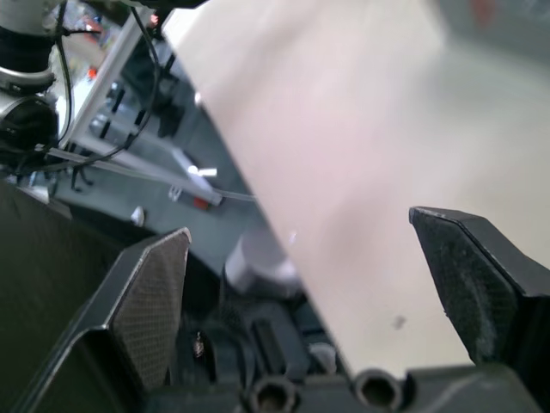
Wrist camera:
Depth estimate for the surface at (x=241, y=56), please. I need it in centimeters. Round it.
36

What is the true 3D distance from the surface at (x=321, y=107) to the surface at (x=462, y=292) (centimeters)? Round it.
19

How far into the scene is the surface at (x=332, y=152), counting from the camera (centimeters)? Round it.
22

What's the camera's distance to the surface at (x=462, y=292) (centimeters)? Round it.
8

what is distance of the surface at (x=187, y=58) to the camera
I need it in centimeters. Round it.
45

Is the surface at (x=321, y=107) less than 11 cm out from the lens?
No

